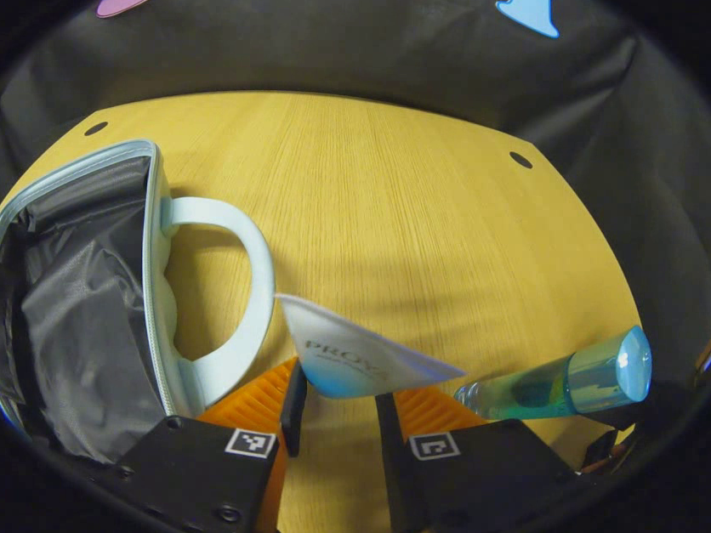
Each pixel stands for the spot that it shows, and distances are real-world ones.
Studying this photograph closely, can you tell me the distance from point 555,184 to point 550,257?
0.28 m

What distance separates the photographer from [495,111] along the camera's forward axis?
44.6cm

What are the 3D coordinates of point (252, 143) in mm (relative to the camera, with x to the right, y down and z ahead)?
(-128, -175, 291)

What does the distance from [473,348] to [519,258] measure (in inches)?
5.49

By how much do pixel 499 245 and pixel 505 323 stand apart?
0.339ft

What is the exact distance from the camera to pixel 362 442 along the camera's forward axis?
0.14 metres

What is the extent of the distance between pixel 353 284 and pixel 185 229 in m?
0.15

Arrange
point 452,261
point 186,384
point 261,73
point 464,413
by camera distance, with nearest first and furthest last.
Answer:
point 464,413, point 186,384, point 452,261, point 261,73

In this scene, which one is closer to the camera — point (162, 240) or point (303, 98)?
point (162, 240)

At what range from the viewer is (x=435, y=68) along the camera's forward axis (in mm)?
362

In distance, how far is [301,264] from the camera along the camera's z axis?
20.8 cm

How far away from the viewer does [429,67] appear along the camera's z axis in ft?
1.18

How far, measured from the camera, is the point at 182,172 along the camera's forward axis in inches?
9.53

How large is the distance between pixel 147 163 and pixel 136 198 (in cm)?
4.1

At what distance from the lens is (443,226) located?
0.871ft

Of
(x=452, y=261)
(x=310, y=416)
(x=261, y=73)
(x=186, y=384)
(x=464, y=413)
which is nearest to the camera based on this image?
(x=464, y=413)

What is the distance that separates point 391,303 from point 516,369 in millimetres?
132

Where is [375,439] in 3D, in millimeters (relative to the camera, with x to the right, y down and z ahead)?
(14, 129, 144)

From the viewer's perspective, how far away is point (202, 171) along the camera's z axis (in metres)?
0.25

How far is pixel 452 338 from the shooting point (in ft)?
0.64

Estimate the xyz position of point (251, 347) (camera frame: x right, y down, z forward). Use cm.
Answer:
(-5.6, 5.0, 13.4)

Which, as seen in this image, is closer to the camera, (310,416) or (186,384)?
(186,384)

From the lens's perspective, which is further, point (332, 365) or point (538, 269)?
point (538, 269)
